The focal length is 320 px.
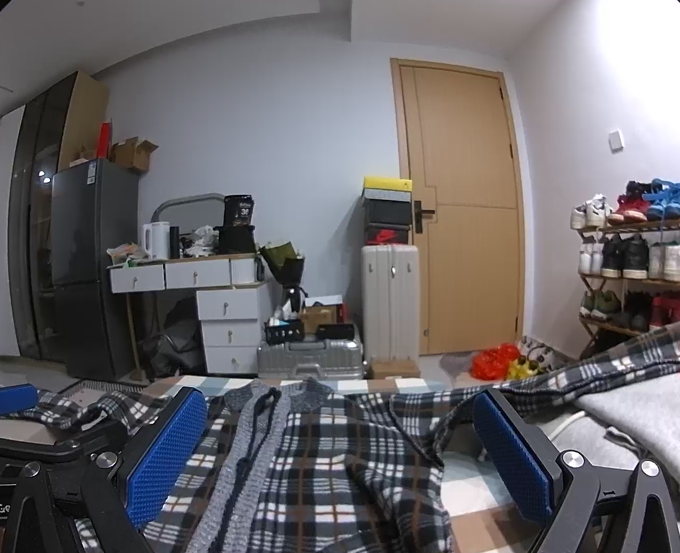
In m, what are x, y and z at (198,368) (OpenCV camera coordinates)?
(-0.780, 0.495, 1.581)

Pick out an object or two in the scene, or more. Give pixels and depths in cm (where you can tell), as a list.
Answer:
- cardigan (322,476): 34.8 cm
- grey garment (663,424)

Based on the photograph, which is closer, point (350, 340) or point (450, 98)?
point (350, 340)

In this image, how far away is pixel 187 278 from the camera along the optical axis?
1520 mm

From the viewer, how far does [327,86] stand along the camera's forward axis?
1866mm

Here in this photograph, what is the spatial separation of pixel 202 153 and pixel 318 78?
92.7 centimetres

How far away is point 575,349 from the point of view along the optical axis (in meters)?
1.406

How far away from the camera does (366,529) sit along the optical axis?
250 millimetres

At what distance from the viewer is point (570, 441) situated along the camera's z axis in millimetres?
227

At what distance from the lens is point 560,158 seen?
1503 millimetres

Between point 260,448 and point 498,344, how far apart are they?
6.673 ft

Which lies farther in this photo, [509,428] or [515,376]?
[515,376]

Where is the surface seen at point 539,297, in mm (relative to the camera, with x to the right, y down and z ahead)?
(1345, 123, 1851)

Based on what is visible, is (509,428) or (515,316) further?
(515,316)

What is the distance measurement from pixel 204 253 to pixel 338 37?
5.824 ft

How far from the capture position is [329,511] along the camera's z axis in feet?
0.932

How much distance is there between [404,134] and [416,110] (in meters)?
0.212

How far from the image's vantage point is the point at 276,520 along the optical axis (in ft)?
0.876
